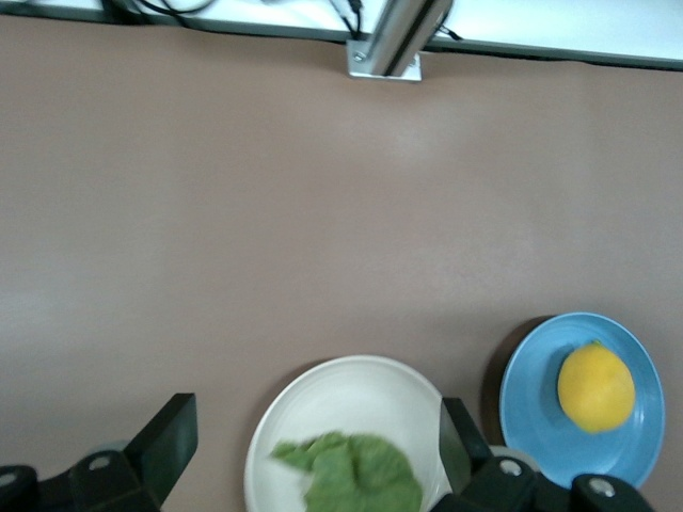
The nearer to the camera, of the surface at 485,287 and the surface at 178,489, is the surface at 178,489.
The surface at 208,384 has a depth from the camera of 37.0 cm.
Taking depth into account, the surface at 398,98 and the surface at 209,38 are 20.5 cm apart.
